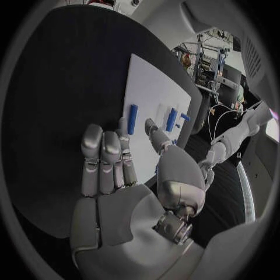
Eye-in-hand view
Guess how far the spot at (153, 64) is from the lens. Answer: Close to 0.138 meters.
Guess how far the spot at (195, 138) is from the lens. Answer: Close to 2.032 meters.
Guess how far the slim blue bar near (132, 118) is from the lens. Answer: Close to 0.146 meters.
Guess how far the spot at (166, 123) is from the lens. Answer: Close to 0.262 meters.
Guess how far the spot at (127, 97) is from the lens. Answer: Close to 0.138 meters.
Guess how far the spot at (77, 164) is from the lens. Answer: Close to 0.127 meters.
